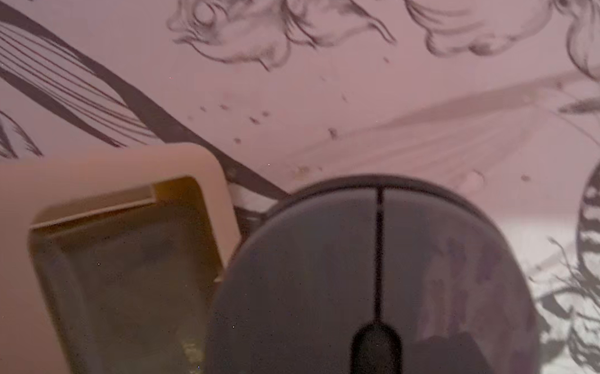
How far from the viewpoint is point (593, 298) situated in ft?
0.394

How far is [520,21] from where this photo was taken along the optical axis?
115 mm

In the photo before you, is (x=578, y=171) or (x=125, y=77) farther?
(x=125, y=77)

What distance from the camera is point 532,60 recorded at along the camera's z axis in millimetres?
116

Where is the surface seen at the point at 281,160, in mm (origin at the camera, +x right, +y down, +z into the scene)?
(-6, -9, 149)

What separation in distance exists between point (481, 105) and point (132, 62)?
133mm

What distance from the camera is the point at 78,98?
0.172m

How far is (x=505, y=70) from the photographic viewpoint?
11.9 cm

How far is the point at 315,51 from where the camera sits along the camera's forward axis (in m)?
0.139

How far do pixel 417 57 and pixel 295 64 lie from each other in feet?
0.145

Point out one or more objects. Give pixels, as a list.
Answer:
- dark grey mouse (374, 323)

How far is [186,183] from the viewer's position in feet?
0.522

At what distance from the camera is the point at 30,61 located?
6.94 inches

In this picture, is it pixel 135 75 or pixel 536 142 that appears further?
pixel 135 75

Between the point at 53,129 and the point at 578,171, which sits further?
the point at 53,129

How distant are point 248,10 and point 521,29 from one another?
0.096 m

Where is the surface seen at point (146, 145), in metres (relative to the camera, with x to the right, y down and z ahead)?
(-0.059, -0.015, 0.165)

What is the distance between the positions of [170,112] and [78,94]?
0.041m
